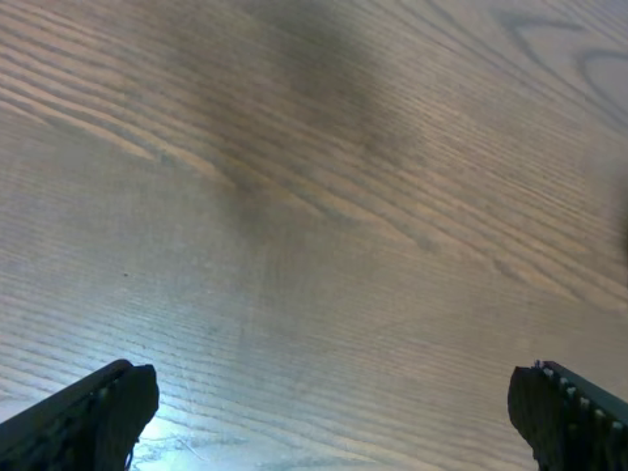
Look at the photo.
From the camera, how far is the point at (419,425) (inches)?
14.0 in
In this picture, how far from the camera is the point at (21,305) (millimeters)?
299 mm
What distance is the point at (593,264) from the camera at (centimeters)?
41.2 cm
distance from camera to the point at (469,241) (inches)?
15.0 in
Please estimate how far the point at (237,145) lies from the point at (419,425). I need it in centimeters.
27.8 cm
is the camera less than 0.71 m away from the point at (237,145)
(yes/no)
yes
